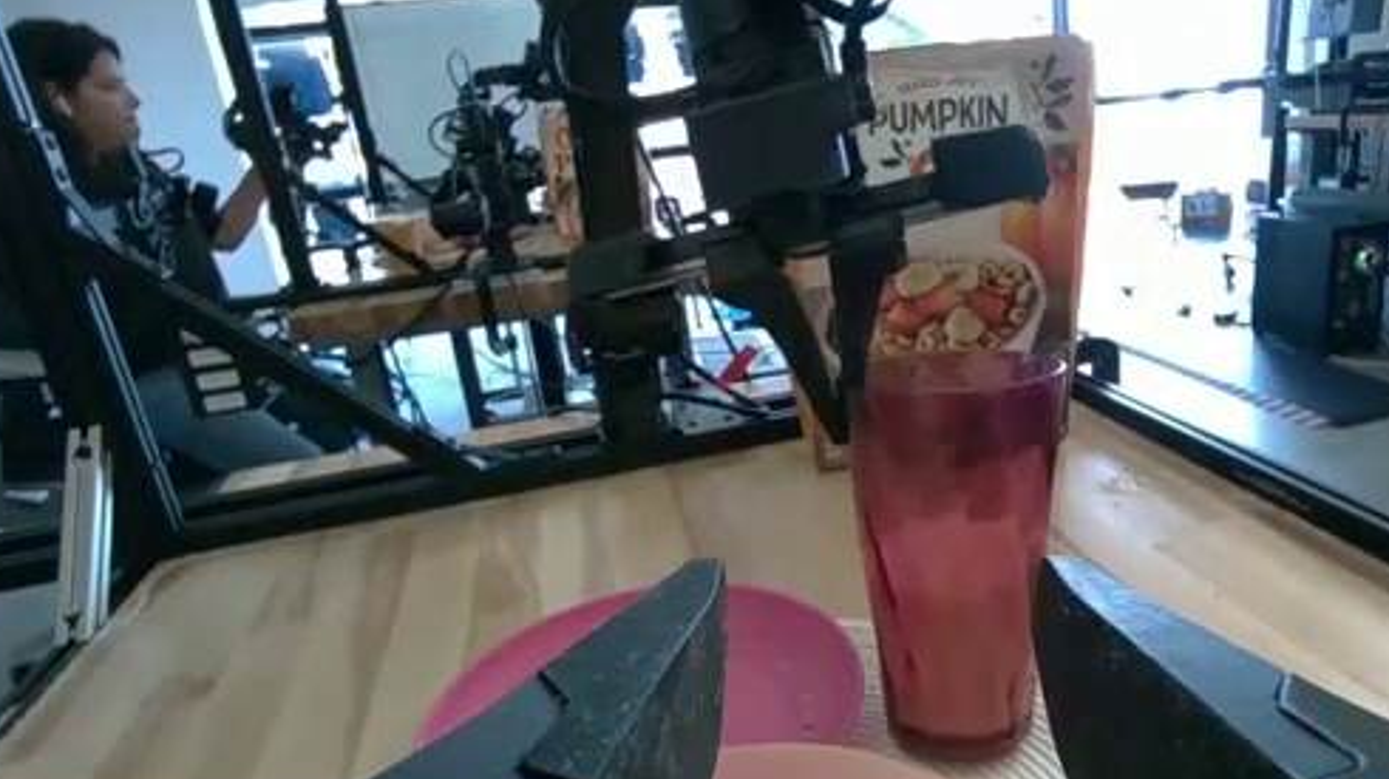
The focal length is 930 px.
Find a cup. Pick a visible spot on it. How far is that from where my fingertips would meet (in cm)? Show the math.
Where the fingertips would meet: pixel (905, 617), depth ≈ 10.9 cm
Cup: pixel (953, 412), depth ≈ 31.7 cm
Forward = object depth − fingertip depth = 31.7 − 10.9 = 20.8 cm
Right of the fingertips ≈ 3.7 cm
Down from the fingertips ≈ -3.5 cm
Distance = √(forward² + right² + down²) = √(20.8² + 3.7² + (-3.5)²) = 21.4 cm
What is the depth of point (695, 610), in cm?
8.9
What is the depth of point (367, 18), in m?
2.51
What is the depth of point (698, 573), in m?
0.10
